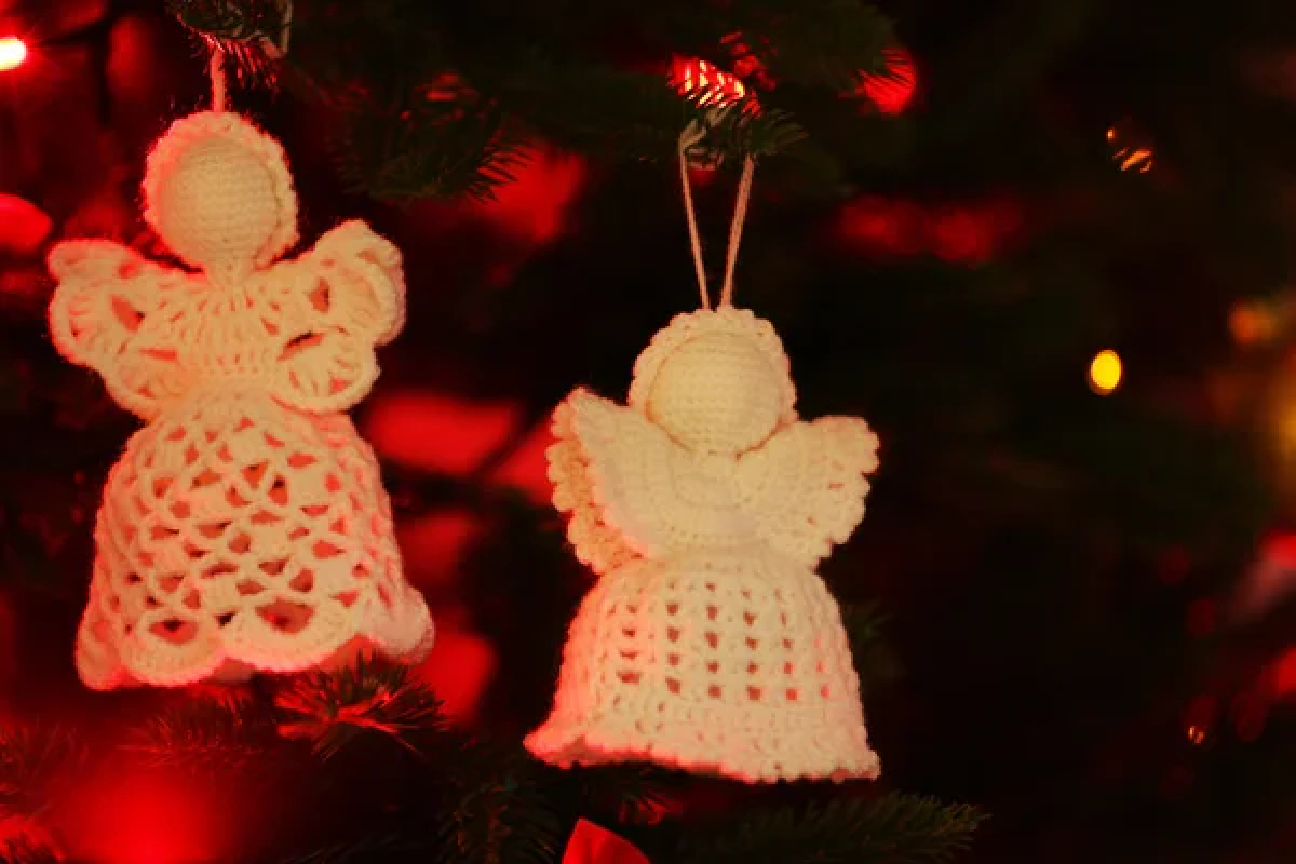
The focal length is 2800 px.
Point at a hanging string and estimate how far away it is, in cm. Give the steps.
Pixel: (735, 223)
Opposite edges: (700, 124), (724, 305)
Size in the image = sqrt((724 - 700)^2 + (305 - 124)^2) = 183 px
Physical size ≈ 3.6 cm
Depth = focal length * physical size / size in the image = 2800 * 3.6 / 183 = 55.1 cm
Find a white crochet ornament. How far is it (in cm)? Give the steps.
Pixel: (236, 428)
Opposite edges: (214, 113), (249, 675)
Size in the image = sqrt((249 - 214)^2 + (675 - 113)^2) = 563 px
Physical size ≈ 11.0 cm
Depth = focal length * physical size / size in the image = 2800 * 11.0 / 563 = 54.7 cm
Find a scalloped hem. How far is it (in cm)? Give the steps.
Pixel: (245, 662)
Opposite edges: (76, 670), (435, 640)
Size in the image = sqrt((435 - 76)^2 + (670 - 640)^2) = 360 px
Physical size ≈ 7.0 cm
Depth = focal length * physical size / size in the image = 2800 * 7.0 / 360 = 54.4 cm
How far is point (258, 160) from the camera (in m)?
0.556
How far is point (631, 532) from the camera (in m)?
0.549
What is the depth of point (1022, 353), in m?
0.732
